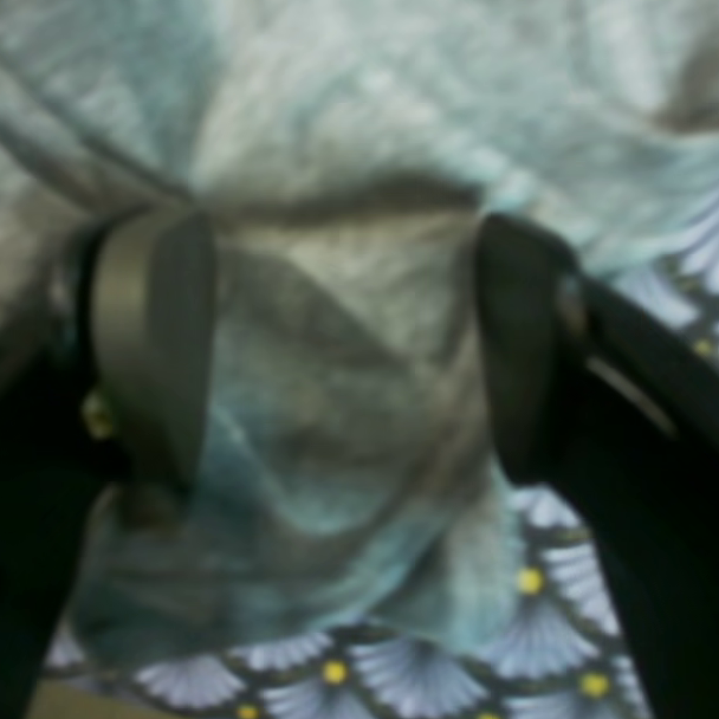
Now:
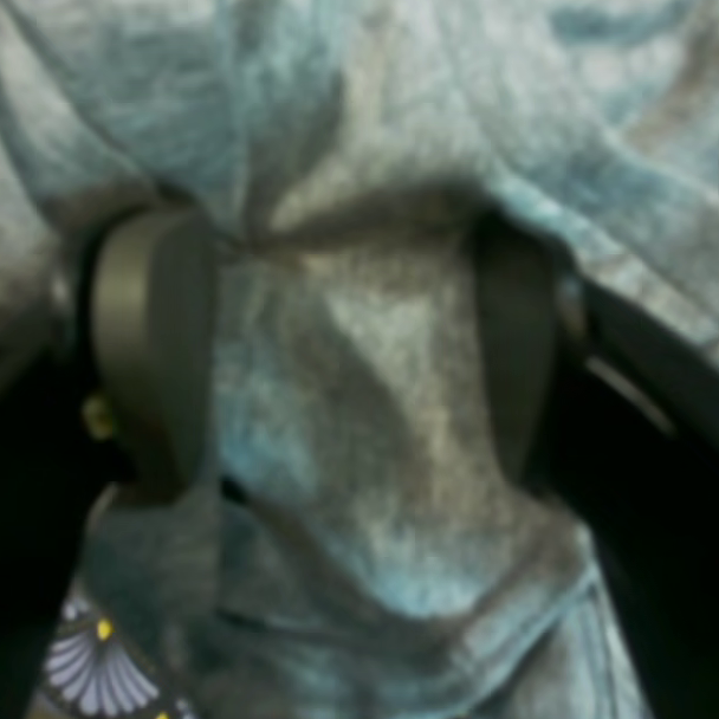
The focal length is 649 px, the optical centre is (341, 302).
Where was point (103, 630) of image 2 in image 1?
hidden
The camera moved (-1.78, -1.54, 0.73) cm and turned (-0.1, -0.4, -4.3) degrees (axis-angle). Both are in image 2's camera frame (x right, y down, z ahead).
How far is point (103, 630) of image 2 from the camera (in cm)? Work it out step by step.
In image 1: hidden, so can't triangulate
Depth ~ 15.7 cm
